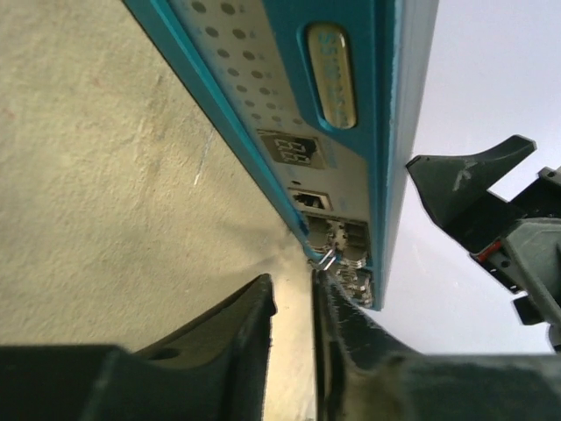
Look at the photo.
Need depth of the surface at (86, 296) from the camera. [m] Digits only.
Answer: 0.068
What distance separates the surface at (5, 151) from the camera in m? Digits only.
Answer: 0.051
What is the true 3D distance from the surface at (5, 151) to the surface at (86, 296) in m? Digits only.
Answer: 0.028
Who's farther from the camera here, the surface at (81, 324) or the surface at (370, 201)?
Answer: surface at (370, 201)
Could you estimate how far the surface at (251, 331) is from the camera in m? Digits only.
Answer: 0.095
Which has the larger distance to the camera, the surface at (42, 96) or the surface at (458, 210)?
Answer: surface at (458, 210)
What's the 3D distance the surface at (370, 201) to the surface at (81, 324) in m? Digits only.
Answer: 0.076
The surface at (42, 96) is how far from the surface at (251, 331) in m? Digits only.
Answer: 0.066
